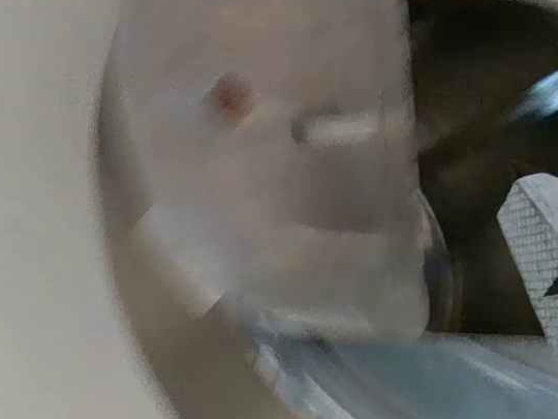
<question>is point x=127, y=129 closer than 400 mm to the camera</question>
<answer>yes</answer>
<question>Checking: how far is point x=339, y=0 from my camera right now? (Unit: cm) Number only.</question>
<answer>26.0</answer>
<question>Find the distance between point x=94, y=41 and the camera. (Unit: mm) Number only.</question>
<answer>239</answer>
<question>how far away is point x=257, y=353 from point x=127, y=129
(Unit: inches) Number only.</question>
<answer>3.5</answer>
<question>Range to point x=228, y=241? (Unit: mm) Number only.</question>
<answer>222</answer>
